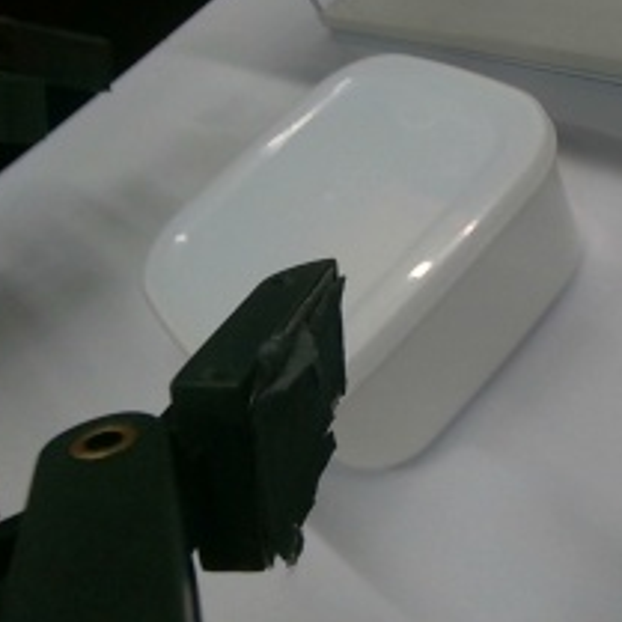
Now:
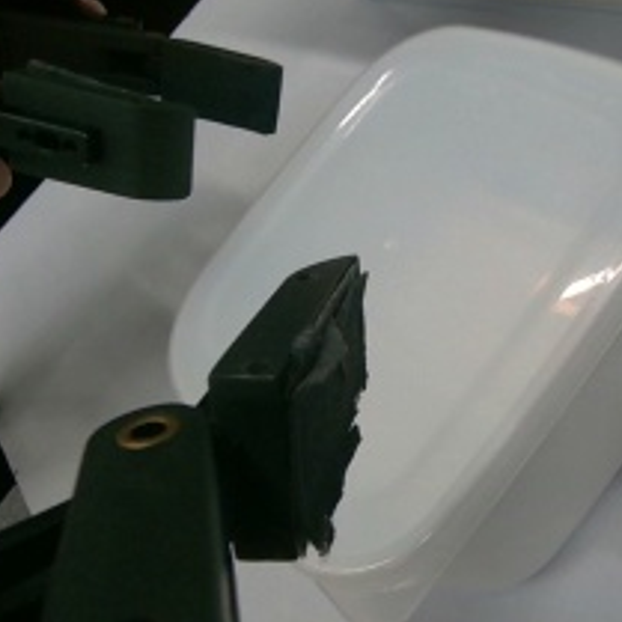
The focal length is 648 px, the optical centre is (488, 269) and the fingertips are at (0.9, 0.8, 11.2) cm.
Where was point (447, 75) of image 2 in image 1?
[384, 87]
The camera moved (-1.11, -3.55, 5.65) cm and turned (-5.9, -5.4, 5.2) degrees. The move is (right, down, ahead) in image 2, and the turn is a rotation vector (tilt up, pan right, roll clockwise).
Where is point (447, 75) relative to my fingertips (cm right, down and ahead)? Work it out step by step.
Same point in image 1: (384, 87)
Lens distortion: small
Without the rotation = (384, 87) rotated by (5.9, 5.4, -5.2) degrees = (424, 23)
Shift in y = 23 - 75 = -52 px
Pixels from centre = 23 - 269 = -246 px
Depth = (focal length * move down - pixels from centre * move ahead) / shift = (648 * (-3.55) - (-246) * 5.65) / (-52) = (-2300.4 - (-1389.9)) / (-52) = -910.5 / (-52) = 17.5 cm
Right of the camera = (x - centre x) * depth / focal length = (447 - 488) * 17.5 / 648 = -1.1 cm
Down from the camera = (y - centre y) * depth / focal length = (75 - 269) * 17.5 / 648 = -5.2 cm
Offset = (right, down, depth) - fingertips = (-1.1, -5.2, 17.5) - (0.9, 0.8, 11.2) = (-2.0, -6.0, 6.3) cm
Between the fingers? no
